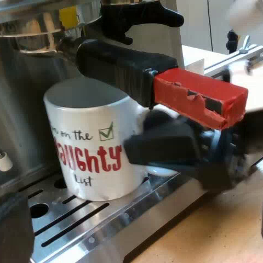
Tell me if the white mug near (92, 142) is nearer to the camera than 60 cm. yep
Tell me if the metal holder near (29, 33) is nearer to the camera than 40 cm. yep
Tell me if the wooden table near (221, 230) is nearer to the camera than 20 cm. nope
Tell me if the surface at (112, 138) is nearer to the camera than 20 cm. nope
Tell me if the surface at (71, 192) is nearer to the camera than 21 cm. nope
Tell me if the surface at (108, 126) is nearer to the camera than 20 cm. nope
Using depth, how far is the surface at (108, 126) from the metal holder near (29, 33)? 9.6 cm
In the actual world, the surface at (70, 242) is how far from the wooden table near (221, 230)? 15.2 cm
